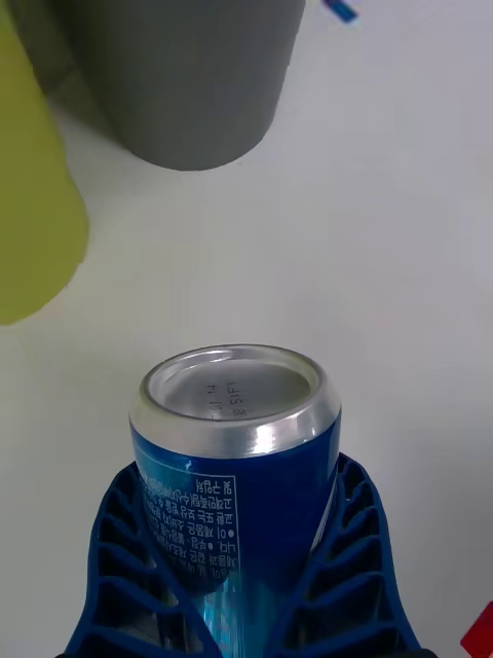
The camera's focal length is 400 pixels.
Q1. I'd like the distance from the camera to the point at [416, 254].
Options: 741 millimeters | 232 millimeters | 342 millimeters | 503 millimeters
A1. 342 millimeters

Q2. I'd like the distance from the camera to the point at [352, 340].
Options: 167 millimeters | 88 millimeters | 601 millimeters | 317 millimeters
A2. 317 millimeters

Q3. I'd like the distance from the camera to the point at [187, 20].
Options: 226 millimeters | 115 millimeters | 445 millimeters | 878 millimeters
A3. 226 millimeters

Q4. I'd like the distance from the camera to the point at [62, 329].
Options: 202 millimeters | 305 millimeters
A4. 305 millimeters

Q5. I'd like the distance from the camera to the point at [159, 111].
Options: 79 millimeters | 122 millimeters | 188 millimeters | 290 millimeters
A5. 290 millimeters

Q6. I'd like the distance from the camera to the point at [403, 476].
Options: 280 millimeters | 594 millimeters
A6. 280 millimeters

